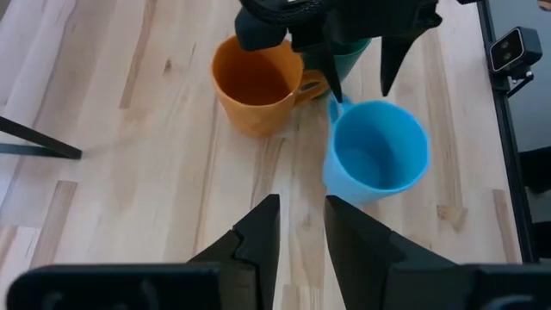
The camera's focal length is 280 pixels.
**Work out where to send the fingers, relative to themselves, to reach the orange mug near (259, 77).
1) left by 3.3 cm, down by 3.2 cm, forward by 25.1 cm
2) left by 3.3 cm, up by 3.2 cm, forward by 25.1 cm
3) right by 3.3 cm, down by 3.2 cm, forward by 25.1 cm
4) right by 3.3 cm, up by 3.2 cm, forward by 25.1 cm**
2

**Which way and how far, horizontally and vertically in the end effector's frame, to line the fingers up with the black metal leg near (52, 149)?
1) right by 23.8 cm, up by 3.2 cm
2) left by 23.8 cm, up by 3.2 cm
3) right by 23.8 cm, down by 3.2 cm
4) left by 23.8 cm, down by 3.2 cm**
4

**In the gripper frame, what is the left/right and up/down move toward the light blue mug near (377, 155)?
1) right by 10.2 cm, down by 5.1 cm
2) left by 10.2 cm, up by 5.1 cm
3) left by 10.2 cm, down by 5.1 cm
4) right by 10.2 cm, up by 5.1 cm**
1

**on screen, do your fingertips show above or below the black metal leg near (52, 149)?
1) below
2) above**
1

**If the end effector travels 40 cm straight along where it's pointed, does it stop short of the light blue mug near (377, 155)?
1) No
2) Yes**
1

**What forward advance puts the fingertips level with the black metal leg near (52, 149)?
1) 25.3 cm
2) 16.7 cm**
2

